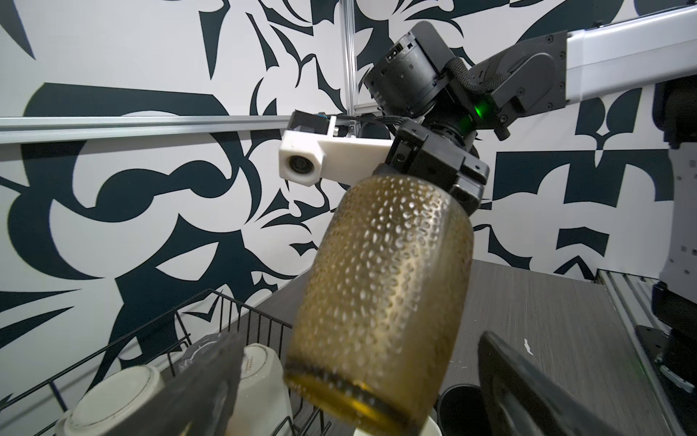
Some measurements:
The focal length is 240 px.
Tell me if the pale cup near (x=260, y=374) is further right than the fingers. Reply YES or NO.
NO
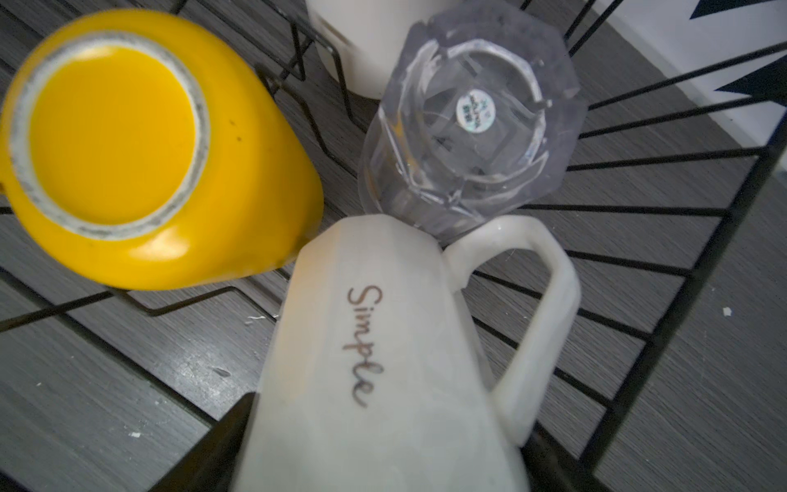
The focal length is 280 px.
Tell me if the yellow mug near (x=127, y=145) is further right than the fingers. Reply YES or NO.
NO
